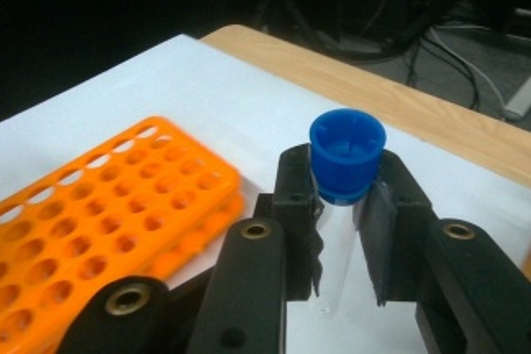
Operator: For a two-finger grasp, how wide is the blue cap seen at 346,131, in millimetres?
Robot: 13 millimetres
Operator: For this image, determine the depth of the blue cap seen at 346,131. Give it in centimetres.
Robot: 7.3 centimetres
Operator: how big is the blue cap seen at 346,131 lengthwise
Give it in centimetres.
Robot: 2.1 centimetres
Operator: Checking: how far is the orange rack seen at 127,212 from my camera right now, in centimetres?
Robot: 24.5 centimetres
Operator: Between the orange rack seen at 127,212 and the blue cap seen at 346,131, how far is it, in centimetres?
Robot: 22.0 centimetres
